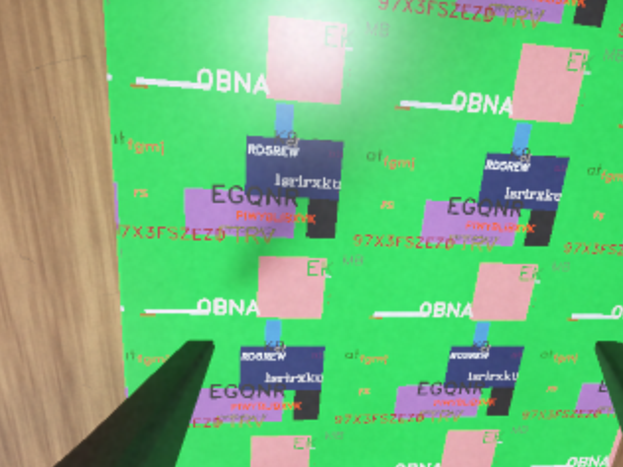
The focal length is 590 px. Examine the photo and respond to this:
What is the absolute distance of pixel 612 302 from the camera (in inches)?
6.76

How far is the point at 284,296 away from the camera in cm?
16.7

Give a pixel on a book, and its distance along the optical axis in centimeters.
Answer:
(393,243), 16.0 centimeters

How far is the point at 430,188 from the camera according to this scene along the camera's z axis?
6.05 inches

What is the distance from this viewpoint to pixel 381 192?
15.4 centimetres

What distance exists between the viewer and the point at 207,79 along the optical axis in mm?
141

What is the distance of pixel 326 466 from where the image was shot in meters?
0.19

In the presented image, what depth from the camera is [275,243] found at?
159 millimetres

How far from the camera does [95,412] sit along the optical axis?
20.4 centimetres
